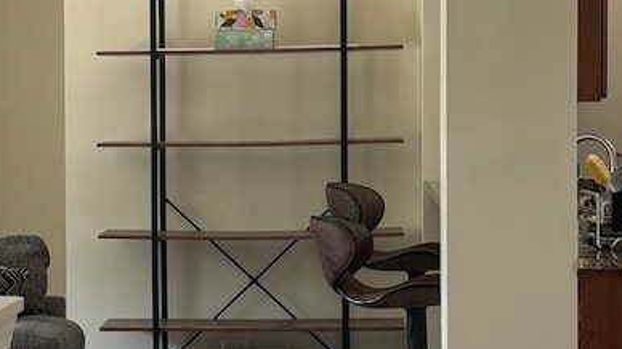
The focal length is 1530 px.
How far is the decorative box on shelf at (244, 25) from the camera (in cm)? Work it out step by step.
Edges: (214, 28), (276, 28)
Physical span ≈ 24.1 cm
Span in the image = 276 - 214 = 62 px
Distance = focal length · physical span / span in the image = 1530 · 24.1 / 62 = 594.7 cm
